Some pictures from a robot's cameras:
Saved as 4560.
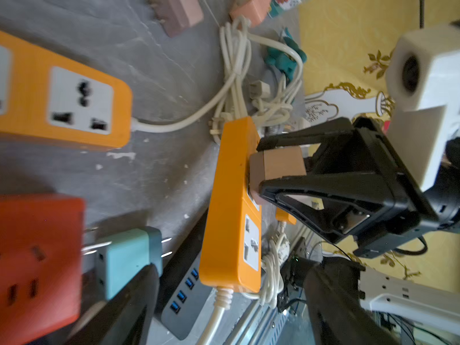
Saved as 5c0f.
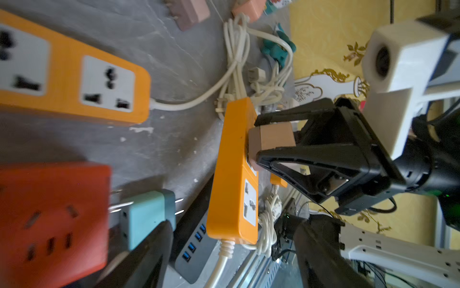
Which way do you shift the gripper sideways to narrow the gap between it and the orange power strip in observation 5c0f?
left
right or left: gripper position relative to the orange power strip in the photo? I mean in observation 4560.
right
